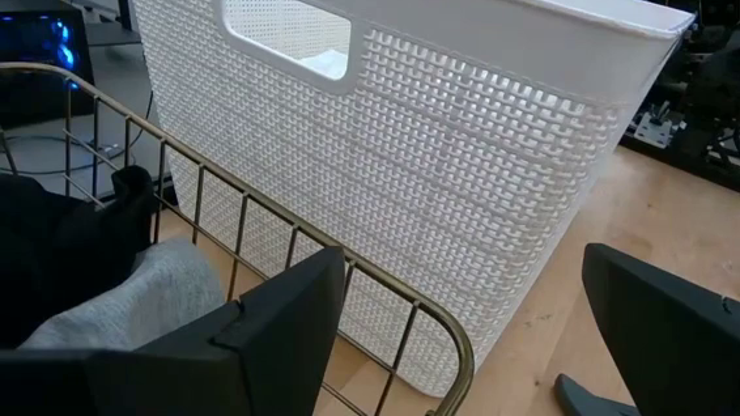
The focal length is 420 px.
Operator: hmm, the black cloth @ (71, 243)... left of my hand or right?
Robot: left
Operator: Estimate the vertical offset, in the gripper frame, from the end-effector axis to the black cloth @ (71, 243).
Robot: down 28 mm
